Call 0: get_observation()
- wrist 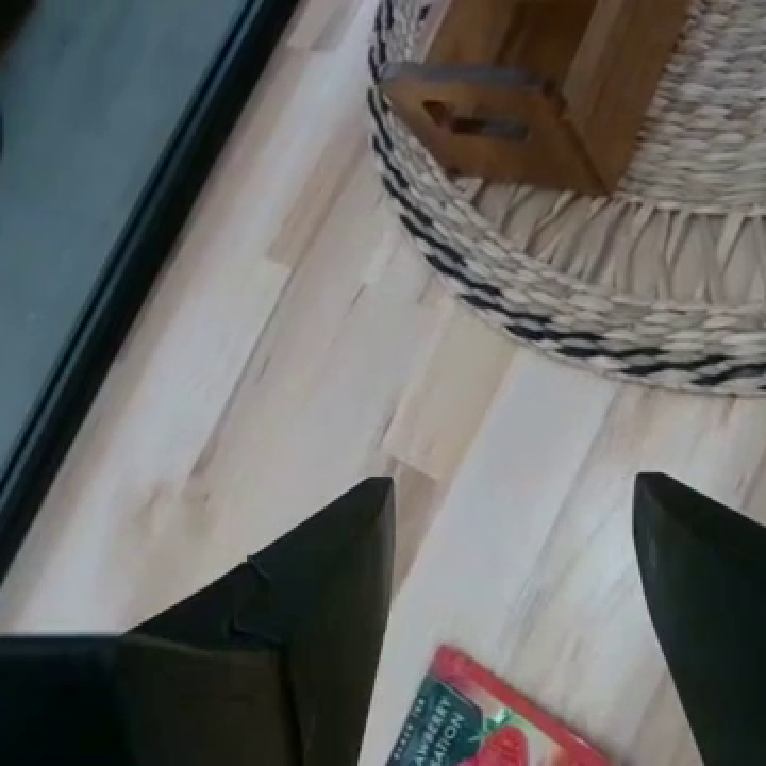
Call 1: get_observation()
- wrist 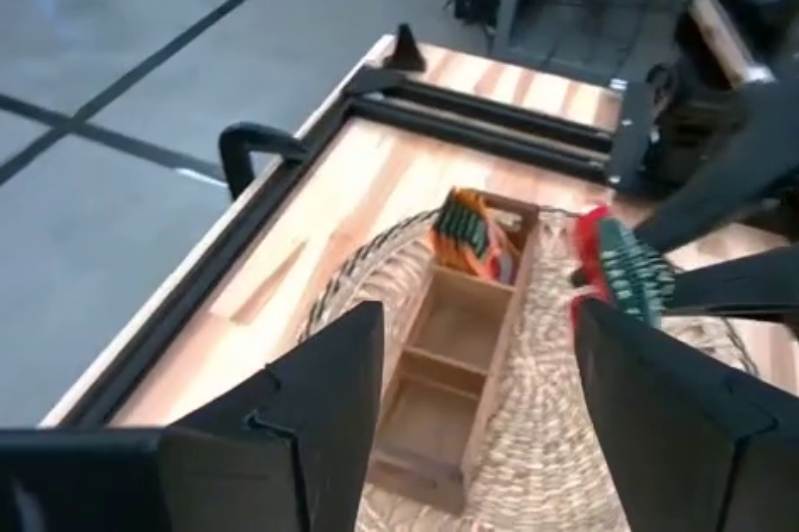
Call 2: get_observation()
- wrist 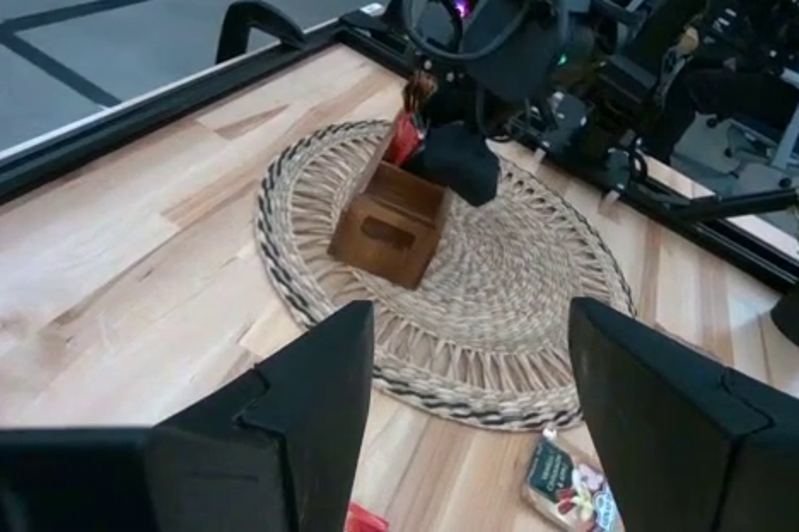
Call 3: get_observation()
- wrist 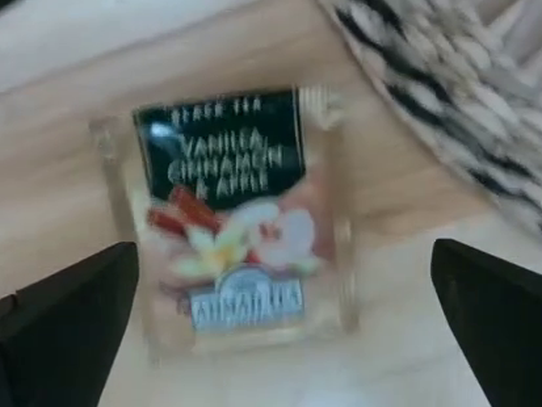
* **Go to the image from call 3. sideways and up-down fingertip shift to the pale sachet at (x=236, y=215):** left by 0.5 inches, then up by 0.2 inches
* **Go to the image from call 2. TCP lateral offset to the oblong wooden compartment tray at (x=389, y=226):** left by 1.5 inches
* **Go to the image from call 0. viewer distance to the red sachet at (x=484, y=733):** 9.3 inches
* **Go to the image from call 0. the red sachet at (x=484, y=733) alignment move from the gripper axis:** left by 0.0 inches, then down by 5.4 inches
